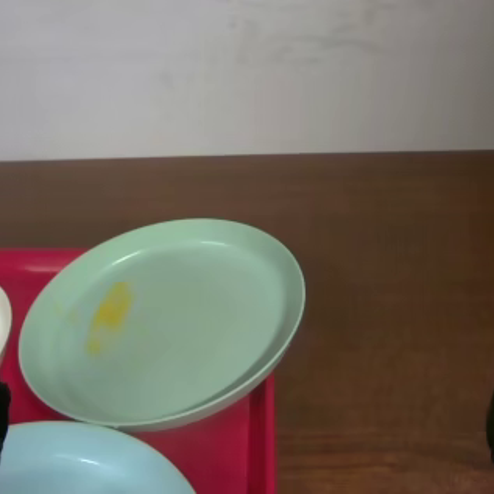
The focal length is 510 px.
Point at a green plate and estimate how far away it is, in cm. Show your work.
Pixel: (161, 323)
Edges: (24, 372), (303, 278)
Size in the image = √((303 - 24)² + (372 - 278)²) = 294 px
Actual size ≈ 18.4 cm
Depth = focal length · actual size / size in the image = 510 · 18.4 / 294 = 31.9 cm
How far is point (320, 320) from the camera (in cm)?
36.2
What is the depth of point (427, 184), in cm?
54.9
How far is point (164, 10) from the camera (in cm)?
55.1
